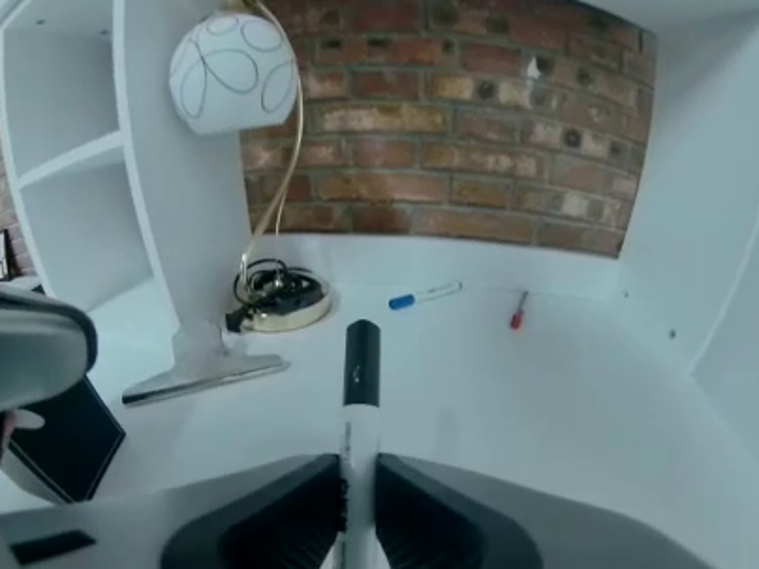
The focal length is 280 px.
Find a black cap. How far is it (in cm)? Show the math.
Pixel: (363, 333)
Opposite edges: (361, 402), (363, 319)
Apparent span = sqrt((363 - 361)^2 + (402 - 319)^2) = 83 px
True span ≈ 3.8 cm
Depth = focal length * true span / apparent span = 280 * 3.8 / 83 = 12.8 cm
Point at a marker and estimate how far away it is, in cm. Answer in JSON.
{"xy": [451, 286], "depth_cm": 47.1}
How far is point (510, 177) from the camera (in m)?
0.451
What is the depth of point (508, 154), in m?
0.431
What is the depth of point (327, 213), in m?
0.525
